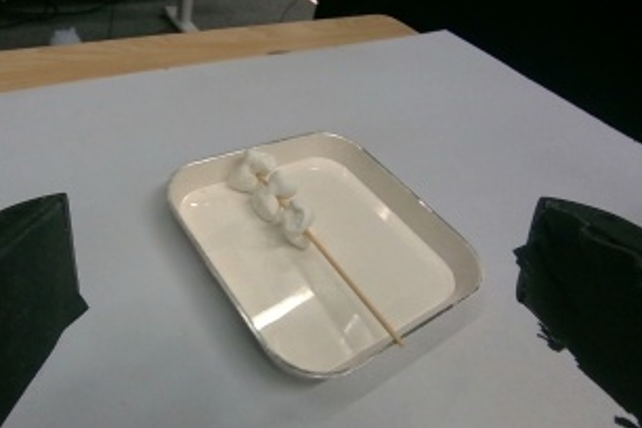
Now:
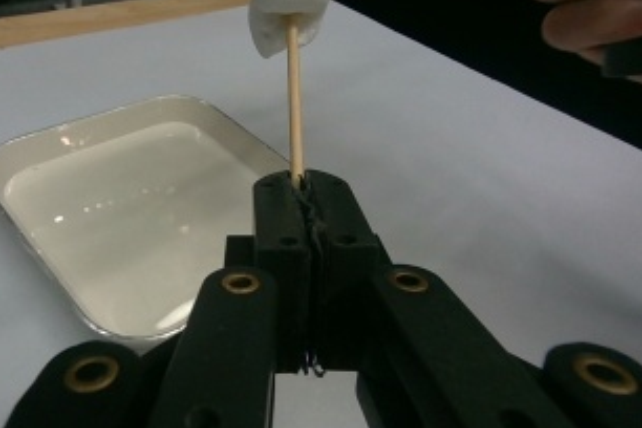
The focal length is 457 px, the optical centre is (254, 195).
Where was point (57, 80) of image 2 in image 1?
[214, 104]
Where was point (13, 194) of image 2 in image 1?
[188, 214]
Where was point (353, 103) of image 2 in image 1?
[489, 154]
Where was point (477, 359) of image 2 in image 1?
on the gripper
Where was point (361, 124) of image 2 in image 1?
[498, 178]
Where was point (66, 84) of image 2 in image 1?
[222, 109]
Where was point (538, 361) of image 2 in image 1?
out of view
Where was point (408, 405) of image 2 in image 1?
on the gripper
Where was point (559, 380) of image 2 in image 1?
on the gripper
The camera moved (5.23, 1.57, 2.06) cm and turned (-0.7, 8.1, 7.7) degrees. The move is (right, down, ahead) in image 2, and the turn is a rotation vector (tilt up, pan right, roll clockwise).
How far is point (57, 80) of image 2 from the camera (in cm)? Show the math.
In image 1: (214, 104)
Lens distortion: small
Without the rotation = (214, 104) rotated by (0.7, -8.1, -7.7) degrees = (135, 107)
Shift in x = 135 - 57 = 78 px
Pixels from centre = 135 - 254 = -119 px
Depth = (focal length * move right - pixels from centre * move ahead) / shift = (457 * 5.23 - (-119) * 2.06) / 78 = (2390.11 - (-245.14)) / 78 = 2635.25 / 78 = 33.8 cm
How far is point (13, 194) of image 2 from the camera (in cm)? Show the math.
In image 1: (188, 214)
Lens distortion: small
Without the rotation = (188, 214) rotated by (0.7, -8.1, -7.7) degrees = (123, 222)
Shift in x = 123 - 13 = 110 px
Pixels from centre = 123 - 254 = -131 px
Depth = (focal length * move right - pixels from centre * move ahead) / shift = (457 * 5.23 - (-131) * 2.06) / 110 = (2390.11 - (-269.86)) / 110 = 2659.97 / 110 = 24.2 cm
